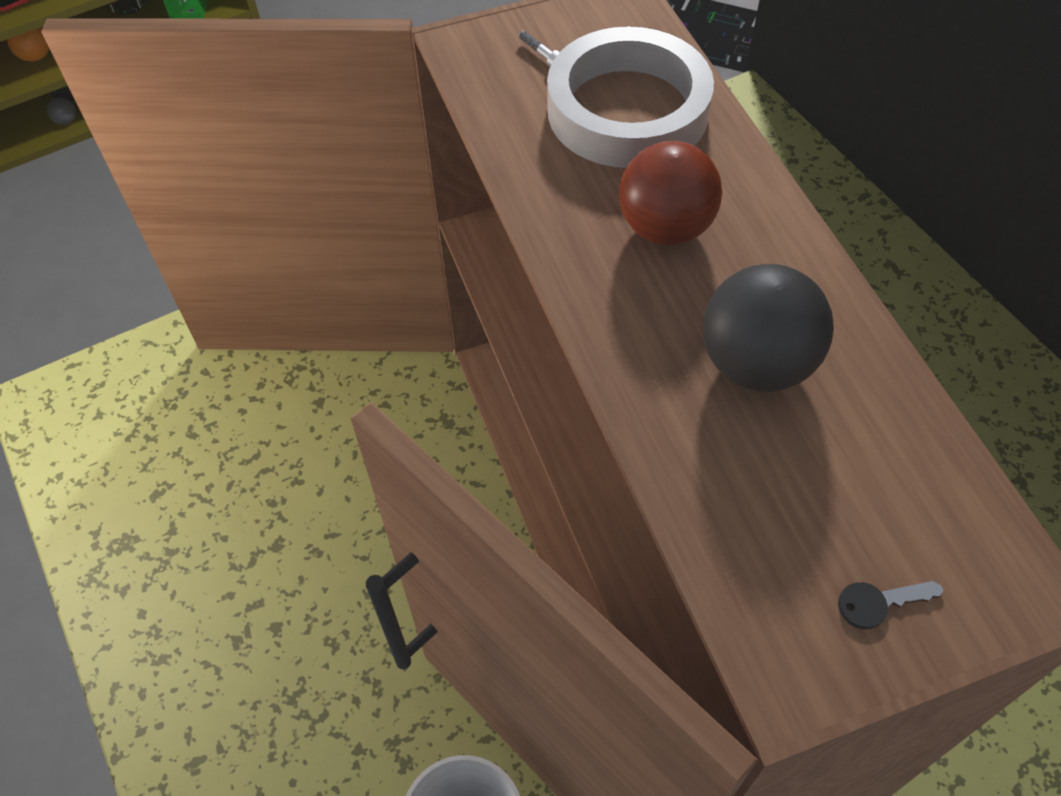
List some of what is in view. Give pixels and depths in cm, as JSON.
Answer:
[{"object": "key", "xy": [879, 601], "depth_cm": 46.0}, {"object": "ball", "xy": [767, 327], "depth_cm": 47.8}]

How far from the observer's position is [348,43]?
0.700 metres

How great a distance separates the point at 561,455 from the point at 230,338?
1.406ft

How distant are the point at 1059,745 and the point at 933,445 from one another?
0.432m

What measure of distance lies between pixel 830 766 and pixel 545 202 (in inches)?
13.48

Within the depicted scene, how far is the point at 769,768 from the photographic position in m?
0.432

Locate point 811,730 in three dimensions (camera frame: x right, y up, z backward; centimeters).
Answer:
(11.9, -14.1, -43.3)

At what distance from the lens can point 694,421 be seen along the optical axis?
0.517m

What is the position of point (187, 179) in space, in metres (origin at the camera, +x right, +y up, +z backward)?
(-0.275, 0.175, -0.814)

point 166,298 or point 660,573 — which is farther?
point 166,298

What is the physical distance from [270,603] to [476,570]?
0.402m

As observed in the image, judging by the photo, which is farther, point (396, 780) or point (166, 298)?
point (166, 298)

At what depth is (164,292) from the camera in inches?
76.85

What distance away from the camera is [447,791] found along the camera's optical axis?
0.725 meters

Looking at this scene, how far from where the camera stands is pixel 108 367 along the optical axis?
1.004 metres

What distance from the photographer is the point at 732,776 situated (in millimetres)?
423

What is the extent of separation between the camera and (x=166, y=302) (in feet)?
6.361

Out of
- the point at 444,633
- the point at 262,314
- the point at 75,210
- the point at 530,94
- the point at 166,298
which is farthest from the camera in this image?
the point at 75,210
